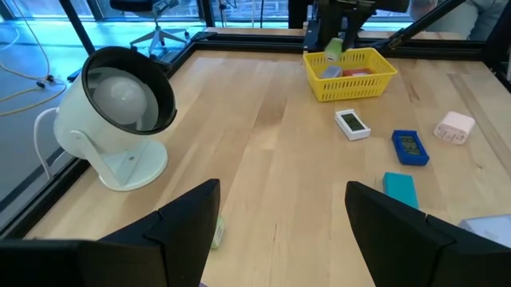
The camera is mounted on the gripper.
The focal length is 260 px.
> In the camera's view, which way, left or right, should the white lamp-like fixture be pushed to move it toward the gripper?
Right
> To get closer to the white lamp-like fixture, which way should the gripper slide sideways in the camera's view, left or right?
Left
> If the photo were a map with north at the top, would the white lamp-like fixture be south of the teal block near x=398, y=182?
No
